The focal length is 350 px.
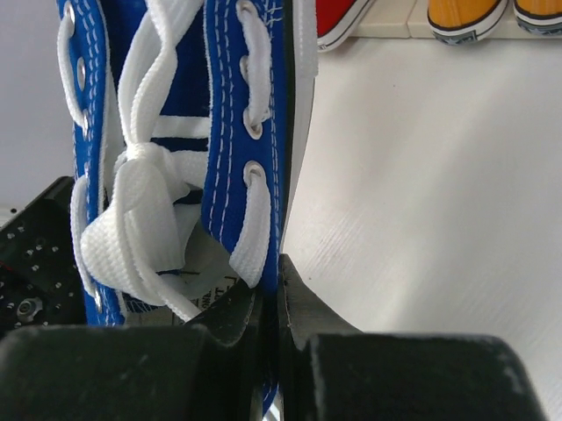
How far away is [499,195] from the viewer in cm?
31.0

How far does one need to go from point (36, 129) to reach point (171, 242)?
779 millimetres

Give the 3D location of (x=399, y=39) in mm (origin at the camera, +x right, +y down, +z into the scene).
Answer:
(142, -209, 411)

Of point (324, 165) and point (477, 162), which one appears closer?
point (477, 162)

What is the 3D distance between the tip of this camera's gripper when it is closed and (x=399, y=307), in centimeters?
23.4

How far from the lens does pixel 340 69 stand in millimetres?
452

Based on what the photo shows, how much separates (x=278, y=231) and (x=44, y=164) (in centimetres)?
82.7

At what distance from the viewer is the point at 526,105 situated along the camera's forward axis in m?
0.315

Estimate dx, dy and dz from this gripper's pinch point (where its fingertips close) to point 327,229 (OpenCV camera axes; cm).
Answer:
(5.8, -0.2, 25.6)

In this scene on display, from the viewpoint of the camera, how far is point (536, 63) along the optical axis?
1.044 feet

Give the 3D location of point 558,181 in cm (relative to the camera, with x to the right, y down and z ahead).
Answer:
(23.4, -2.7, 28.7)

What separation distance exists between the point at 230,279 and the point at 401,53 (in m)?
0.389

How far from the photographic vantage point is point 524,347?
0.897 feet

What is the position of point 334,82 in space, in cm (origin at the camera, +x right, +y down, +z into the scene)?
(7.0, -17.4, 45.3)

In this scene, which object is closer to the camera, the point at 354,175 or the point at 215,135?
the point at 215,135

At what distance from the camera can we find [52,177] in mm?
770

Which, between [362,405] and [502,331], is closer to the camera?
[362,405]

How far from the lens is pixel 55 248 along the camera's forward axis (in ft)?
0.681

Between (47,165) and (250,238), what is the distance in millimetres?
827

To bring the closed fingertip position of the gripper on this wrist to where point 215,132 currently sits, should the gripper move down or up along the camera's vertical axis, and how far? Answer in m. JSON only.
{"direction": "up", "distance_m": 0.044}

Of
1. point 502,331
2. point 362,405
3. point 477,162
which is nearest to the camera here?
point 362,405

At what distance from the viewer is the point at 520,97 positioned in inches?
12.58

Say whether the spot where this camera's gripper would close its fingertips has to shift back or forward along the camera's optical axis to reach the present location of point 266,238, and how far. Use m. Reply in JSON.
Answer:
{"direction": "back", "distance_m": 0.043}

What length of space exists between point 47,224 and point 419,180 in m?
0.324

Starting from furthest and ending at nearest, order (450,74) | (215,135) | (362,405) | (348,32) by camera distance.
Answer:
(348,32) > (450,74) > (215,135) > (362,405)

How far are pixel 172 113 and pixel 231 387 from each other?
0.306ft

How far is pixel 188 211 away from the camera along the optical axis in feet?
0.381
